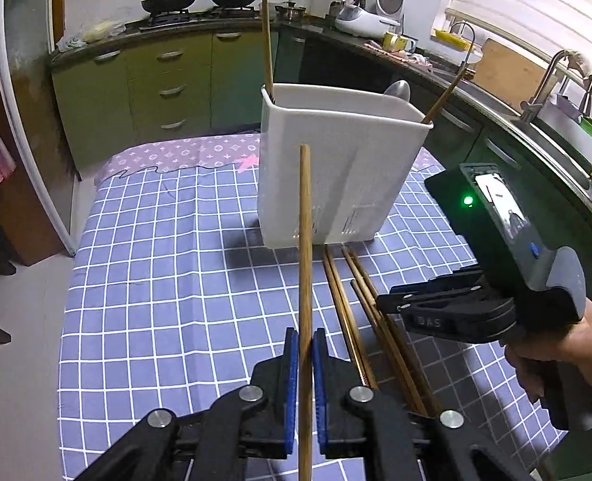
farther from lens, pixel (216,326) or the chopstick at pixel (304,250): Pixel (216,326).
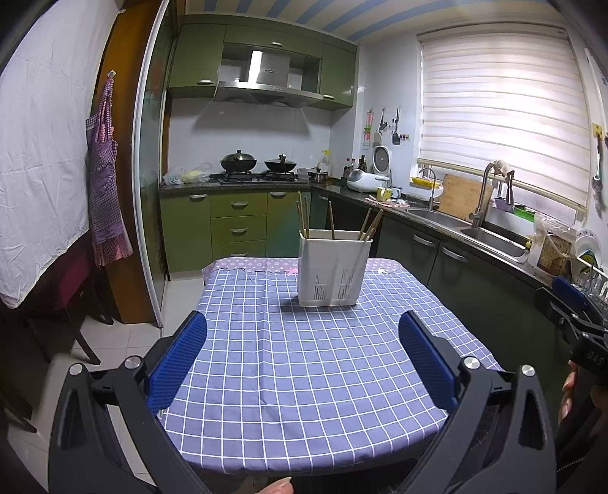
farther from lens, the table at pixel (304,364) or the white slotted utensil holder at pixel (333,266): The white slotted utensil holder.
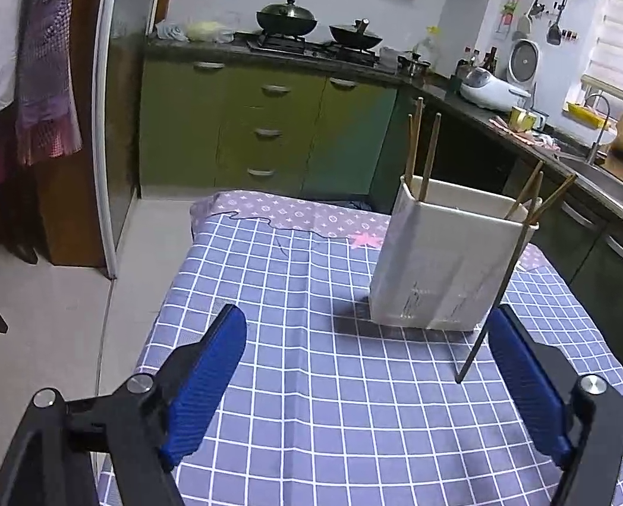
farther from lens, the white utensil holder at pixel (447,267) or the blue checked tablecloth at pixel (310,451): The white utensil holder.
